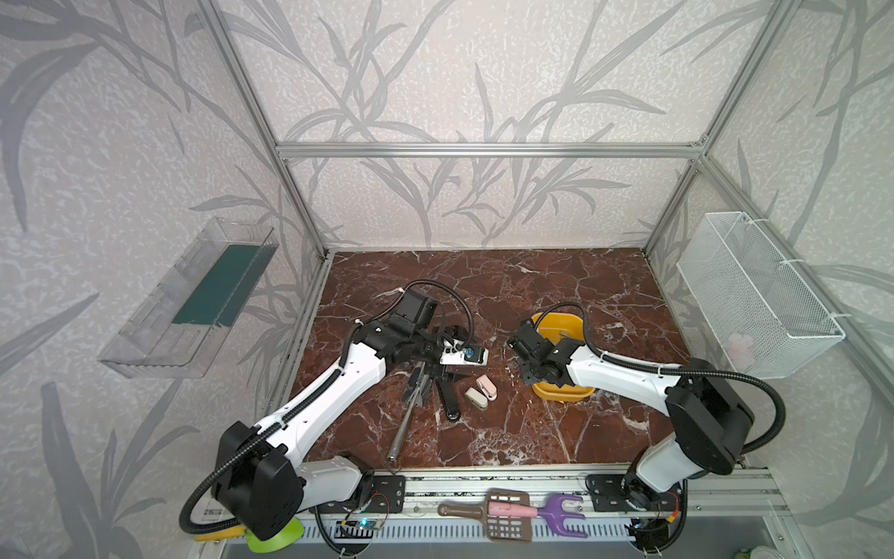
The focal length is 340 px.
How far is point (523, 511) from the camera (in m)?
0.713
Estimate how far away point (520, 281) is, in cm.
115.5
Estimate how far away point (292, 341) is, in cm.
105.7
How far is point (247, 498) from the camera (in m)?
0.418
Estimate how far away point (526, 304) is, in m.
1.091
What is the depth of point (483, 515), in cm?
70.2
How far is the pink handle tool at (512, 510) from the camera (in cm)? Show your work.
Real span ≈ 10.6 cm
Opposite edges: (486, 508), (537, 511)
Span in the image = √((537 - 486)² + (511 - 508)²) = 51 px
Distance = focal length · real span / span in the image = 340 · 10.6 / 51 = 70.7 cm
